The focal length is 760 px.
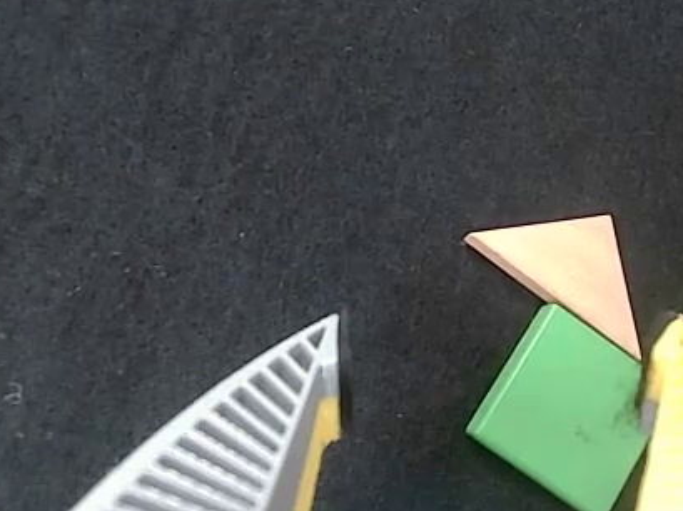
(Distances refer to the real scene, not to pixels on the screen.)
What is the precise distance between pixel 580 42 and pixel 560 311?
69 mm

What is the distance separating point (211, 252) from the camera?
0.172 metres

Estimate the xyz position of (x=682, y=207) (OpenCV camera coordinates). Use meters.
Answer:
(0.084, -0.012, 0.182)

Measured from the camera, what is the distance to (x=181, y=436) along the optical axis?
0.328ft

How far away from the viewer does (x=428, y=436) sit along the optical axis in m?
0.170

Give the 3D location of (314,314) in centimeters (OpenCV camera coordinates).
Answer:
(-0.6, 1.3, 17.2)

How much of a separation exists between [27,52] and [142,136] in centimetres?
3.1

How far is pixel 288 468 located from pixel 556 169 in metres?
0.111

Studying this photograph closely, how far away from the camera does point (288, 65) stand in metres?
0.178

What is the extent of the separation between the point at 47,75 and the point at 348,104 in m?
0.067

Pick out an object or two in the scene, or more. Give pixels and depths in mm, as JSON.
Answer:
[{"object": "green square", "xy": [555, 414], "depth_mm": 166}]

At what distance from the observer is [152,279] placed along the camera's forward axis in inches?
6.70

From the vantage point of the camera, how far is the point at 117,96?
6.87 inches

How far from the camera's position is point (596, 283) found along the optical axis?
176 mm

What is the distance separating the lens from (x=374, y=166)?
0.581ft
